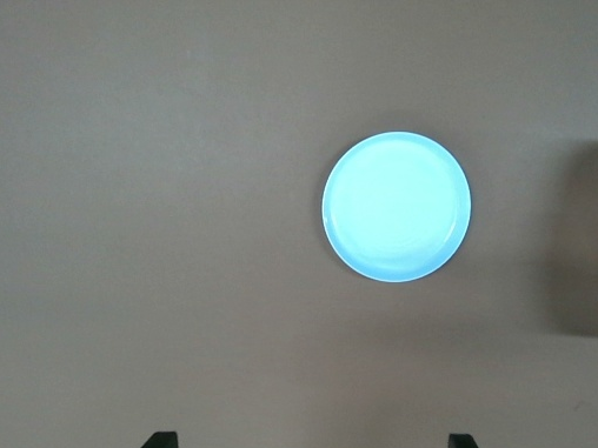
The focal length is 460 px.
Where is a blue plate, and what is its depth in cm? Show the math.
Pixel: (397, 200)
Opposite edges: (396, 132), (396, 281)
Apparent size = 281 - 132 = 149 px
True size ≈ 18.5 cm
Distance = focal length · true size / apparent size = 460 · 18.5 / 149 = 57.1 cm
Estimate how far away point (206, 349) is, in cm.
62.3
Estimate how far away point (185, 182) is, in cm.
57.8
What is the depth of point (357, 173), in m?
0.572
